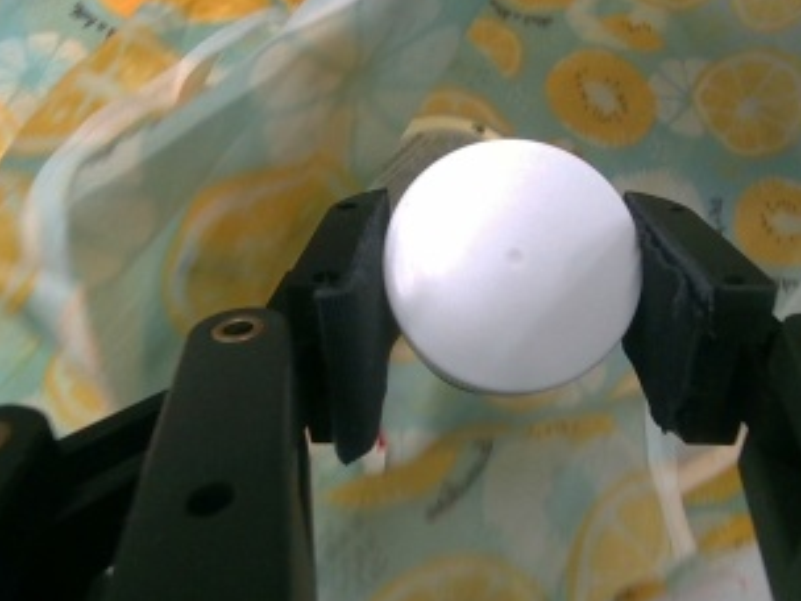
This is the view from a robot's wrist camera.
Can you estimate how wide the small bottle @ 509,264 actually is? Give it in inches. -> 1.5 inches
